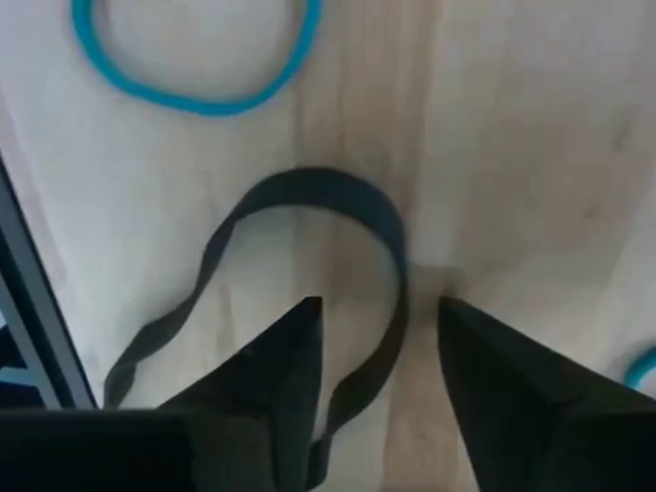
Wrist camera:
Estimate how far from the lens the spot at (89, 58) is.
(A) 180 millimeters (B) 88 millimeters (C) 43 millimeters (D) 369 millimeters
B
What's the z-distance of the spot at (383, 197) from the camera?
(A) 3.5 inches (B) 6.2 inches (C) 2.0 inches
A
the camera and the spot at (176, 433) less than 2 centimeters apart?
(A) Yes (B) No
B
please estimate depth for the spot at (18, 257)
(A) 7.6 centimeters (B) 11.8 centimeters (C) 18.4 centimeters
B
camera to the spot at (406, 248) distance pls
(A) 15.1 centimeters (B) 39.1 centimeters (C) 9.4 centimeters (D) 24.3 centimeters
C
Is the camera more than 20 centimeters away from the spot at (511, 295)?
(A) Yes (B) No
B
